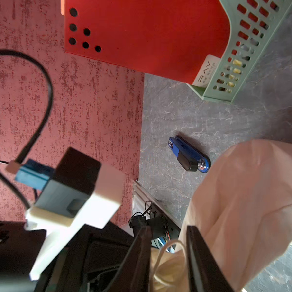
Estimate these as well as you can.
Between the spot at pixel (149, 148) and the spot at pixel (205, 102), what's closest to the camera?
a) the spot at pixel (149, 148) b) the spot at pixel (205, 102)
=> b)
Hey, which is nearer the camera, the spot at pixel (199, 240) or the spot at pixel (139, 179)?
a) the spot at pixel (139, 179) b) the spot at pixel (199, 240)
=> b)
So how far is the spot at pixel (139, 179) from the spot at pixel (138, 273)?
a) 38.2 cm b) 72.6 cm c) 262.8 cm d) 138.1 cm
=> b)
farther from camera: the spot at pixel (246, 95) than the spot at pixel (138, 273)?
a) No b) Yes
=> b)
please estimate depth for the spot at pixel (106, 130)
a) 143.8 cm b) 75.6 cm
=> b)
